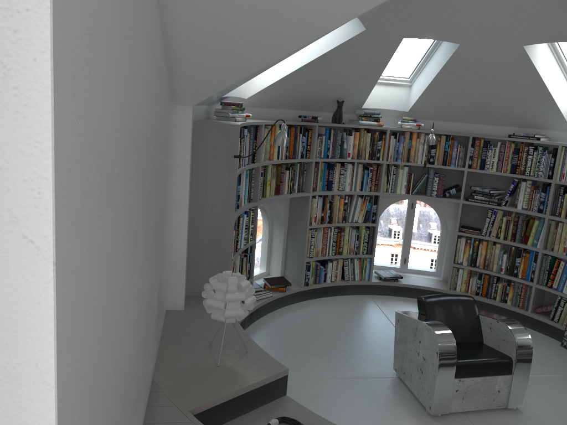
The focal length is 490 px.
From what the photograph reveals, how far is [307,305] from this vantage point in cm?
559

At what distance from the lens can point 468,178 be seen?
19.5ft

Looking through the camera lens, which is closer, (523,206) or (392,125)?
(523,206)

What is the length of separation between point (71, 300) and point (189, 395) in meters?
1.87

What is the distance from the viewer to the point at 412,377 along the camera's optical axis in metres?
3.96

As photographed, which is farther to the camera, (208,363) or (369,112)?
(369,112)

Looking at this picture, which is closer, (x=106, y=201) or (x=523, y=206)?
(x=106, y=201)

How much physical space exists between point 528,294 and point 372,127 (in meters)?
2.54

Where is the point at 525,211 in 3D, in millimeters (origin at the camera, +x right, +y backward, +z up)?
(2646, -5374, -152)

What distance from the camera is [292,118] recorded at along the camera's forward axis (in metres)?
5.50

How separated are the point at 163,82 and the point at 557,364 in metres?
4.45

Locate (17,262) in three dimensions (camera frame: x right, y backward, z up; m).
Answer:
(-0.43, -0.80, -0.10)

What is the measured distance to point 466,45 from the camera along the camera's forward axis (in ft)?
15.4

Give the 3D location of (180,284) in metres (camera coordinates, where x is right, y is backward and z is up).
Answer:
(-0.75, -3.56, -0.63)

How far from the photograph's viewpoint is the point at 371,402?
3.83 m

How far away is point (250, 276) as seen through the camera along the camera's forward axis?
16.0ft

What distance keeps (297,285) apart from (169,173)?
9.45ft

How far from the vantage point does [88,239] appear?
3.42 feet

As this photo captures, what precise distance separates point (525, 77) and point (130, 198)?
14.8 ft

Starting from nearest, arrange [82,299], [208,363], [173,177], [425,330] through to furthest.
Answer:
[82,299], [208,363], [173,177], [425,330]

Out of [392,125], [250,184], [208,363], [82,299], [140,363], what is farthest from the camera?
[392,125]

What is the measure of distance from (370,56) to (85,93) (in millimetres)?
4188

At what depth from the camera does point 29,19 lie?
732 millimetres
